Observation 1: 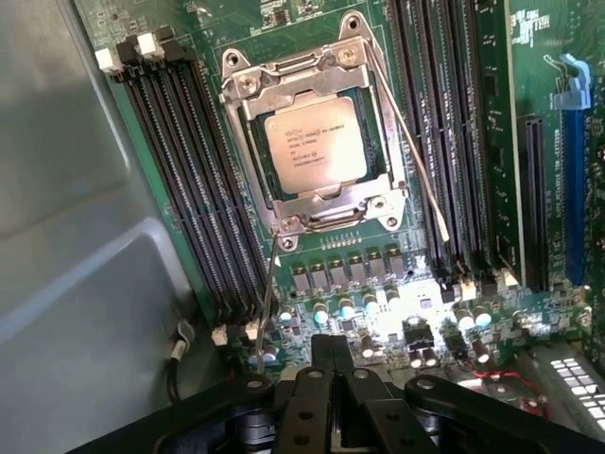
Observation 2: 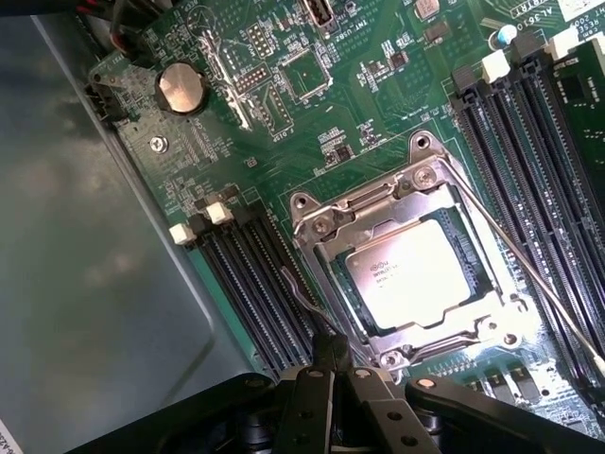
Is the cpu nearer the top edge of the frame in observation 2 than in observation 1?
no
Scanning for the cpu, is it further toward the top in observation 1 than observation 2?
yes
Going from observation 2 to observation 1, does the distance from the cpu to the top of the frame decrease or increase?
decrease
